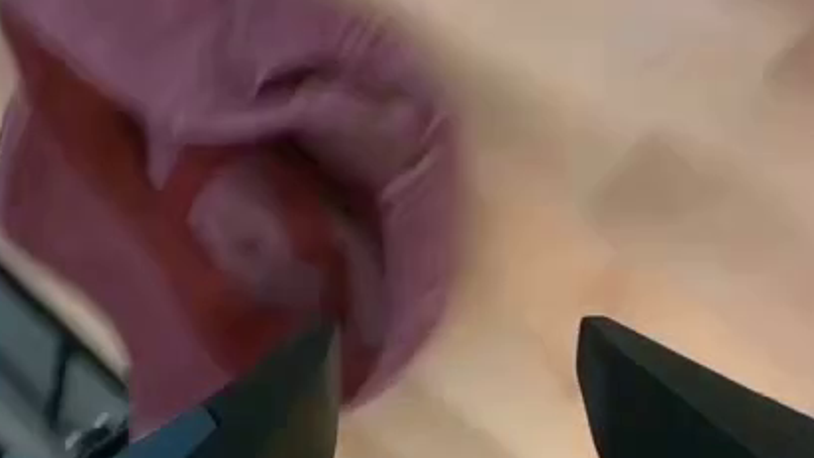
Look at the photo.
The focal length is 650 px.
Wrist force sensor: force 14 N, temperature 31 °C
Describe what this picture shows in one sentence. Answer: A blurry close-up shows a crumpled mauve and red item that looks like fabric on a pale beige surface, with dark gripper fingers at the bottom edge.
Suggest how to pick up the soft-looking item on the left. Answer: Pinch a raised fold gently and lift.
Does the hand's line of travel pass the point located at (226,205) at a distance of 0.04 meters or less? Answer: Nope
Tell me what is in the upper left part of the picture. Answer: It is a crumpled, mauve and red item that looks like cloth.
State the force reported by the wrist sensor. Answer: The wrist sensor reports a force of 14 N.
